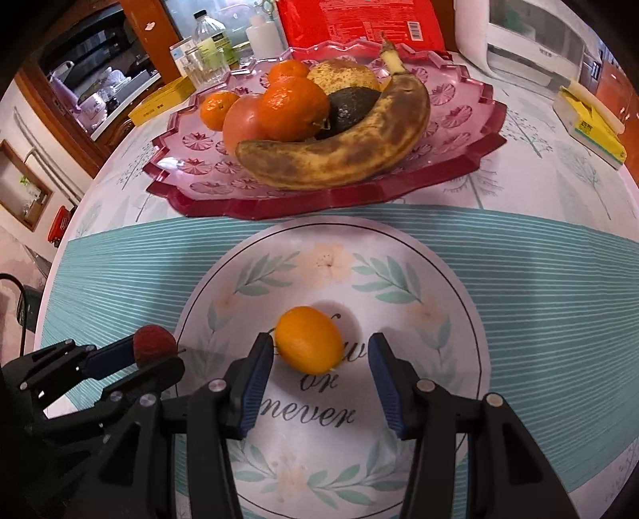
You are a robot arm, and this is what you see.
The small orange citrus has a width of 37 mm.
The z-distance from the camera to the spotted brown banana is 124 mm.
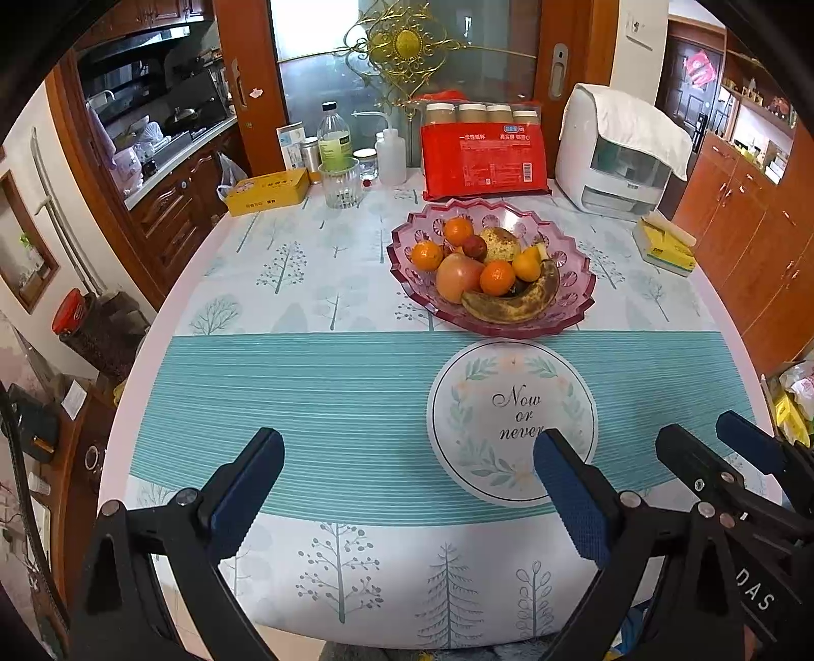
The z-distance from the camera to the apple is 371 mm.
